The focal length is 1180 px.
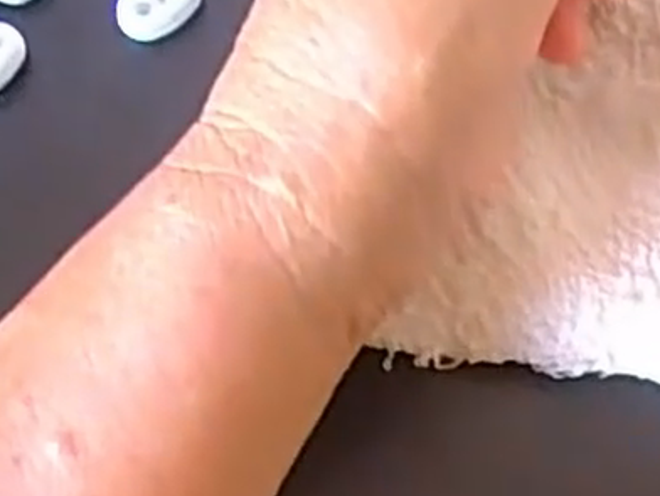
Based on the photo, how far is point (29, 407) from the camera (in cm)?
19.0

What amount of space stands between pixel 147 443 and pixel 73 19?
15.1 cm

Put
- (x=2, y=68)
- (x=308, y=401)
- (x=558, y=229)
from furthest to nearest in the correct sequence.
(x=2, y=68), (x=558, y=229), (x=308, y=401)

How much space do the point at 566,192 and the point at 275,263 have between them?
8.7 centimetres

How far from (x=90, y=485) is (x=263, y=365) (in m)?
0.034

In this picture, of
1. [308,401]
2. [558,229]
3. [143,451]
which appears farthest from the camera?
[558,229]

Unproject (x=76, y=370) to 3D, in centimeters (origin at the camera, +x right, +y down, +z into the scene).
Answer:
(-4.1, 2.0, 19.0)

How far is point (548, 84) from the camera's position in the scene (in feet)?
0.874

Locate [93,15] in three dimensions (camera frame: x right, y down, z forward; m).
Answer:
(-0.061, -0.059, 0.302)

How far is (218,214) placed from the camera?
189mm

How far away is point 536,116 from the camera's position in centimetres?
26.2

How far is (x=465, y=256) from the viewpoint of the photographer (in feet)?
0.801

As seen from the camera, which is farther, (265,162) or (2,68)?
(2,68)

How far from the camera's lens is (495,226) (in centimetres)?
24.5

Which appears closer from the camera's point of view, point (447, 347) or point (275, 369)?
point (275, 369)

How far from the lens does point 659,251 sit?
241mm

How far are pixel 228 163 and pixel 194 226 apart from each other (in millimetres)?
12

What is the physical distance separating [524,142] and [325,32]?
81 mm

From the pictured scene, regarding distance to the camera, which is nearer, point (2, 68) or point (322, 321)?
point (322, 321)

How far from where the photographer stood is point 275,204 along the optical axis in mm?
189

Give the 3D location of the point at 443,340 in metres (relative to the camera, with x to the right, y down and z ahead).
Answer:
(0.024, 0.019, 0.245)

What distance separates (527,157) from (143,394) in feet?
0.354

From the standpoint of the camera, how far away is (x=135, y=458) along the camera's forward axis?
0.619 feet
